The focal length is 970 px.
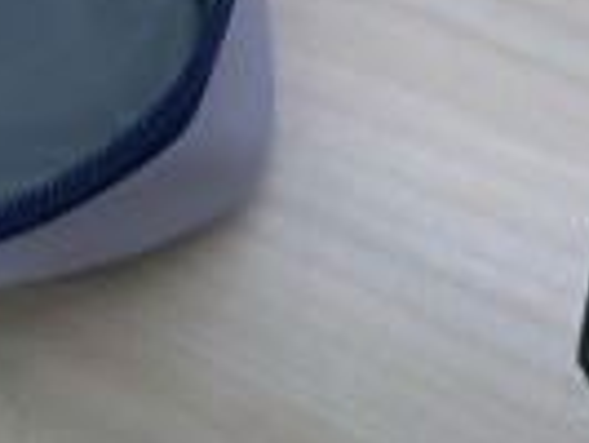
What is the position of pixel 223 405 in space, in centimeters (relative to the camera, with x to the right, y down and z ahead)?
(-1.3, 3.2, 17.0)

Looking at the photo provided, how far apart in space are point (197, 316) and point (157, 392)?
15 millimetres

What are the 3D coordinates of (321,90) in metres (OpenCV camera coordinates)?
(0.005, -0.026, 0.195)

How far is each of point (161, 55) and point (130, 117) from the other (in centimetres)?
1.5

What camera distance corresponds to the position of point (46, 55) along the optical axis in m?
0.188

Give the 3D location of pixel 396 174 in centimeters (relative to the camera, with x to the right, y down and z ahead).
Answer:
(1.8, -0.9, 19.0)

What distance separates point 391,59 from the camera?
7.85 inches

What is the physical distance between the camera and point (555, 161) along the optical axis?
19.5 centimetres

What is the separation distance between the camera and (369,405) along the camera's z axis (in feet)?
0.569

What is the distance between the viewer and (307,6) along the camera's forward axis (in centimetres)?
20.2

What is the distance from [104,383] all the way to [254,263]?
3.5 centimetres

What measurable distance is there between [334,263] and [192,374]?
3.3 centimetres

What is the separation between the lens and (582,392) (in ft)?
0.586

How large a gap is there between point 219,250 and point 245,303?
1.1 centimetres

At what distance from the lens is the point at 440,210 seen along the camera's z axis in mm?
188

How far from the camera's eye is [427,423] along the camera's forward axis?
174 millimetres

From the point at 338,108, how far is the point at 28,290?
70 mm

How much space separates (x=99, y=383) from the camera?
16.9 centimetres
